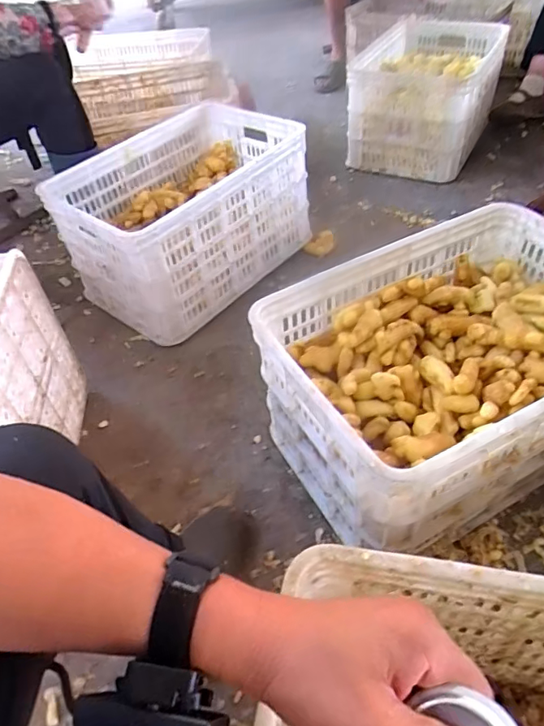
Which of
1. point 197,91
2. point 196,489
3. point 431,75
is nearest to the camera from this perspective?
point 196,489

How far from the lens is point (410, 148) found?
1.47m

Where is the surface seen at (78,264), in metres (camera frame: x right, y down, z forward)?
(-0.446, -0.227, 1.169)

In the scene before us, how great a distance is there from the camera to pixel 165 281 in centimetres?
98.0

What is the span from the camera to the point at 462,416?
716mm

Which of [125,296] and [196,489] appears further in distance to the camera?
[125,296]

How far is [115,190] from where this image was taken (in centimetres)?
122.4

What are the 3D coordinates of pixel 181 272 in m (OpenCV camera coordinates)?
(-0.186, -0.186, 1.041)

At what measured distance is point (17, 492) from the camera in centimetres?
28.2

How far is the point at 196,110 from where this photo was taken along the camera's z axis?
1286 millimetres

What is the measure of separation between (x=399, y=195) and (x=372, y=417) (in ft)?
3.36

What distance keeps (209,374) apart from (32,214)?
34.47 inches

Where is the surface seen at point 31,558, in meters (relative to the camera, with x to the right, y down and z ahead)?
(-0.121, 0.098, 0.257)

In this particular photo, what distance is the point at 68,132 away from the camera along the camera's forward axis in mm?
1246

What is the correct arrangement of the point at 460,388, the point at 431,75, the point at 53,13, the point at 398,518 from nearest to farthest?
the point at 398,518 → the point at 460,388 → the point at 53,13 → the point at 431,75

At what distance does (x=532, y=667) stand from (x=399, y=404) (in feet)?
1.11

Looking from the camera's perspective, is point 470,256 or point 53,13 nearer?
point 470,256

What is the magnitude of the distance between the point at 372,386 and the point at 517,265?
1.251 feet

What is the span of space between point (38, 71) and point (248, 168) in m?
0.50

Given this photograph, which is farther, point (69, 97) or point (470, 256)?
point (69, 97)

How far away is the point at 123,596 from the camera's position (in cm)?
25.2

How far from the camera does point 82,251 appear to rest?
111.2 centimetres

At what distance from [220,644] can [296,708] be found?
0.144ft
